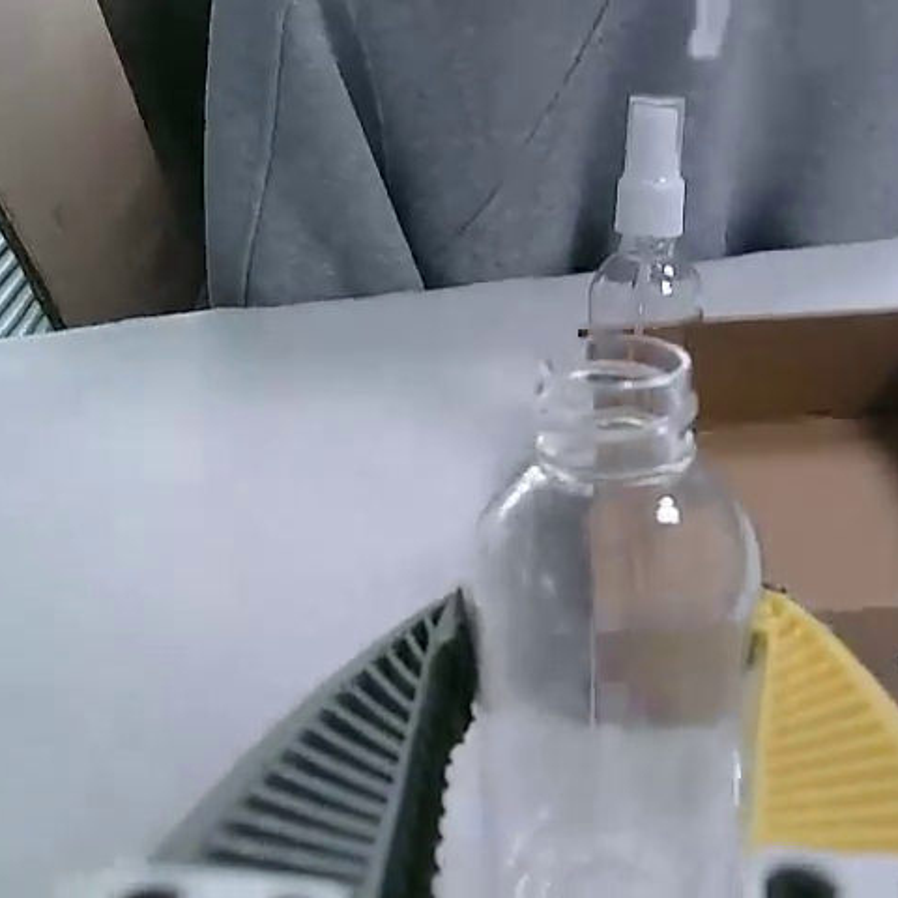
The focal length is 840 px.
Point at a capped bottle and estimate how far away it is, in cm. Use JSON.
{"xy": [642, 255], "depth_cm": 32.0}
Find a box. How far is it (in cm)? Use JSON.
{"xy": [844, 494], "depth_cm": 40.4}
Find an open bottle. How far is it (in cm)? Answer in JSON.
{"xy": [610, 562], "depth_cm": 11.7}
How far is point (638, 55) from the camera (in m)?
0.48
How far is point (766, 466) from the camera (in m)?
0.42
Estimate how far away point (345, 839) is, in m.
0.08
